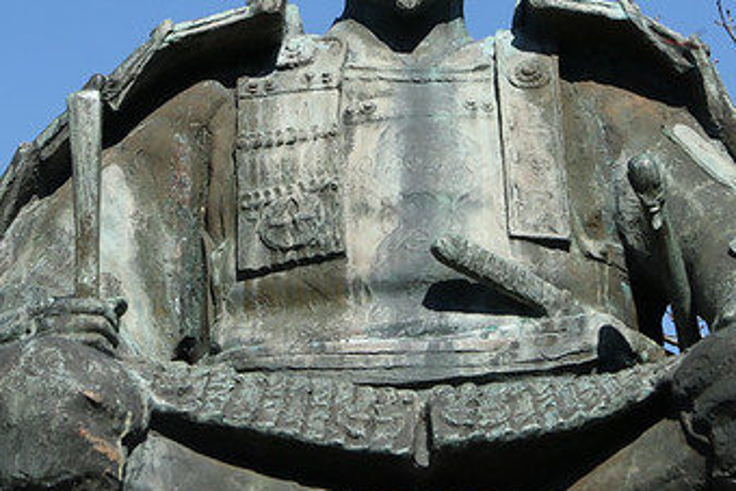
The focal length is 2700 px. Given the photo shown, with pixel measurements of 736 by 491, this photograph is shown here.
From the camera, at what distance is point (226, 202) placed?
7317mm

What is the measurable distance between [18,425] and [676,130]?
7.04 ft

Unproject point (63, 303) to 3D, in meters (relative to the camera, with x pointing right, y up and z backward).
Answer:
(-0.73, -0.14, -6.49)

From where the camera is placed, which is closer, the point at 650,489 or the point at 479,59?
the point at 650,489

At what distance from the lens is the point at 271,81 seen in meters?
7.40

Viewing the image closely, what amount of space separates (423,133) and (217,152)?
574mm

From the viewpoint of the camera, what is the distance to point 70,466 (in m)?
6.11

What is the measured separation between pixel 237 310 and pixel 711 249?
1.25 metres

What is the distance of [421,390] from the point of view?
668cm

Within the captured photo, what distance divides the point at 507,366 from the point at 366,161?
2.62ft

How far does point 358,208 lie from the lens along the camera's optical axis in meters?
7.14

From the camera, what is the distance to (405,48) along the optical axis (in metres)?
7.58

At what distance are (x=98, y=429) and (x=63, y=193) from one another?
1.19 m

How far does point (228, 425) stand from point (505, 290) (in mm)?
921

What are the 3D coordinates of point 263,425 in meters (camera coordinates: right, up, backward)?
(-0.24, -0.42, -6.28)

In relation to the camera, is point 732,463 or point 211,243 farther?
point 211,243

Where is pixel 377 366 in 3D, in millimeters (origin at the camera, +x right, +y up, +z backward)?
(24, -302, -6755)

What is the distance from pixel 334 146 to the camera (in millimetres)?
7236

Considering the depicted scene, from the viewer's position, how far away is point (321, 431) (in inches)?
248

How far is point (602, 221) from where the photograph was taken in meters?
7.28
